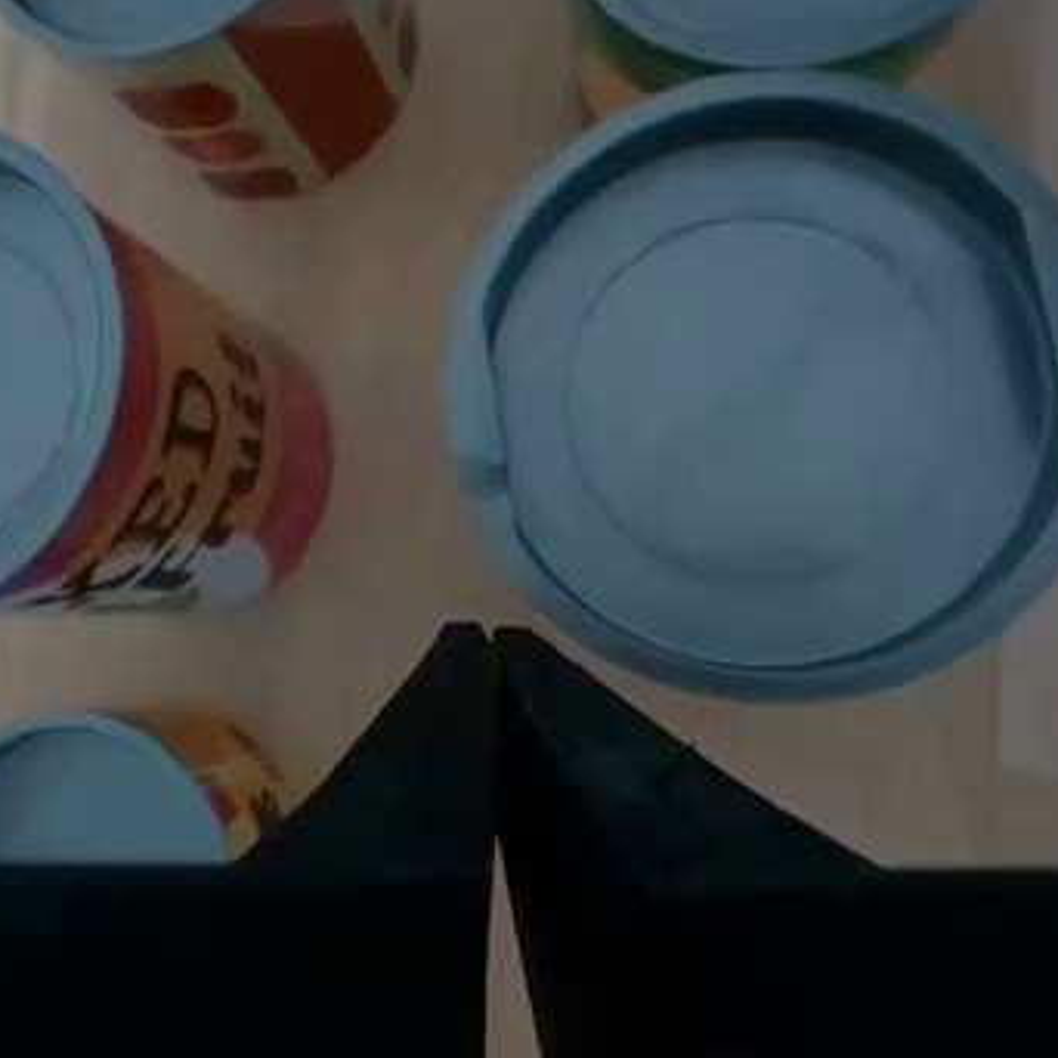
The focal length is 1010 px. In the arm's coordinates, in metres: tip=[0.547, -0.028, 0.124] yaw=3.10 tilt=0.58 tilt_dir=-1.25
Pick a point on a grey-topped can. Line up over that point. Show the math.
Grey-topped can: pixel (790, 344)
Where the gripper would land: (585, 694)
Offset right in the image ~ 0.032 m
Offset up in the image ~ 0.034 m
Image right, in the arm's axes = (cos(yaw), sin(yaw)) = (cos(3.10), sin(3.10)) = (-0.999, 0.042)
Image up, in the arm's axes = (-sin(yaw), cos(yaw)) = (-0.042, -0.999)
Move = offset right * image right + offset up * image up = 0.032 * (-0.999, 0.042) + 0.034 * (-0.042, -0.999) = (-0.033, -0.033) m
Goal = tip + move = (0.547, -0.028) + (-0.033, -0.033) = (0.514, -0.061) m
Distance to move = sqrt((-0.033)**2 + (-0.033)**2) = 0.047 m
Lined up to begin with (within 0.02 m)? 0.047 >= 0.02, so no
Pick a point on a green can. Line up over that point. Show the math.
Green can: pixel (694, 10)
Where the gripper would land: (585, 694)
Offset right in the image ~ 0.025 m
Offset up in the image ~ 0.089 m
Image right, in the arm's axes = (cos(yaw), sin(yaw)) = (cos(3.10), sin(3.10)) = (-0.999, 0.042)
Image up, in the arm's axes = (-sin(yaw), cos(yaw)) = (-0.042, -0.999)
Move = offset right * image right + offset up * image up = 0.025 * (-0.999, 0.042) + 0.089 * (-0.042, -0.999) = (-0.029, -0.088) m
Goal = tip + move = (0.547, -0.028) + (-0.029, -0.088) = (0.518, -0.116) m
Distance to move = sqrt((-0.029)**2 + (-0.088)**2) = 0.093 m
Lined up to begin with (within 0.02 m)? 0.093 >= 0.02, so no
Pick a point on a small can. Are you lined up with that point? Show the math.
Small can: pixel (143, 784)
Where the gripper would land: (585, 694)
Offset right in the image ~ -0.067 m
Offset up in the image ~ -0.015 m
Image right, in the arm's axes = (cos(yaw), sin(yaw)) = (cos(3.10), sin(3.10)) = (-0.999, 0.042)
Image up, in the arm's axes = (-sin(yaw), cos(yaw)) = (-0.042, -0.999)
Move = offset right * image right + offset up * image up = -0.067 * (-0.999, 0.042) + (-0.015) * (-0.042, -0.999) = (0.068, 0.012) m
Goal = tip + move = (0.547, -0.028) + (0.068, 0.012) = (0.615, -0.016) m
Distance to move = sqrt(0.068**2 + 0.012**2) = 0.069 m
Lined up (within 0.02 m)? 0.069 >= 0.02, so no
